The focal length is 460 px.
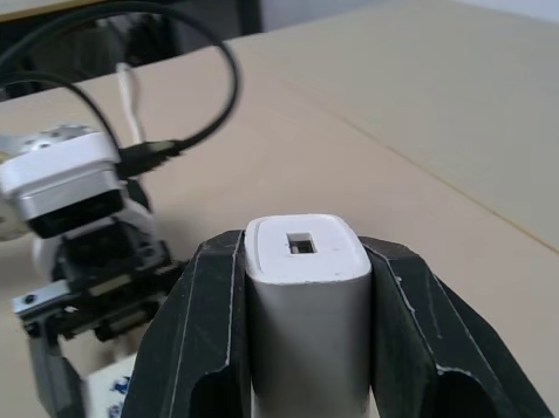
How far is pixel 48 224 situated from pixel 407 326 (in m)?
0.184

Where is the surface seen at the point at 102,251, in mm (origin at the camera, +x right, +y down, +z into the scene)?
(-89, 21, 230)

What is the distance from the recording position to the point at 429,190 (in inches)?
14.22

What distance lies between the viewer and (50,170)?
193 mm

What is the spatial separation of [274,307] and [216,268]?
0.011 meters

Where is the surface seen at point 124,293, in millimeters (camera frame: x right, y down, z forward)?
(-79, 43, 235)

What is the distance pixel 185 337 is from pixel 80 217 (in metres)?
0.171

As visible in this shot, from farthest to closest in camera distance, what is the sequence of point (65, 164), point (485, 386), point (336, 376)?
point (65, 164), point (336, 376), point (485, 386)

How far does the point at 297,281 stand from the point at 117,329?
7.75 inches

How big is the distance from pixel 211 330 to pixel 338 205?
11.79 inches

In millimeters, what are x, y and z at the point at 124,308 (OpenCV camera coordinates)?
(-80, 51, 237)

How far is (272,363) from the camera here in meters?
0.079

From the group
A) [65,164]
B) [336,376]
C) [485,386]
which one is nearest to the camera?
[485,386]

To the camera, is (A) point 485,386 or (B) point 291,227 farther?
(B) point 291,227

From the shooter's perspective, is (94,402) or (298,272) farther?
(94,402)

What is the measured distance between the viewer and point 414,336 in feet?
0.210

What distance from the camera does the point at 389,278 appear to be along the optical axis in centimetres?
7.4

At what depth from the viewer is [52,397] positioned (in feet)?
0.638

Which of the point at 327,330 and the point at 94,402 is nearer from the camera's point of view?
the point at 327,330

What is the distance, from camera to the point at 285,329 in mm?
76

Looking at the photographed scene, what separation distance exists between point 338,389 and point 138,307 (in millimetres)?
181

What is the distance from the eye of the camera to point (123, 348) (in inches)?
10.18

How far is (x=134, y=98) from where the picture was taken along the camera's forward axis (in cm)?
54.4
